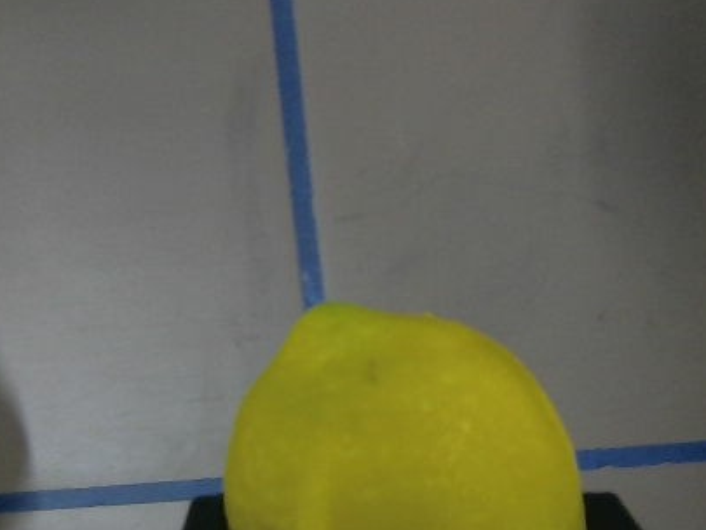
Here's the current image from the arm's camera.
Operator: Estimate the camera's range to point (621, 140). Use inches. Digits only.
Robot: 13.5
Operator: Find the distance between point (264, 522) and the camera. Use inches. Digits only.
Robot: 5.2
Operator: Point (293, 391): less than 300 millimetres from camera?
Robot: Yes
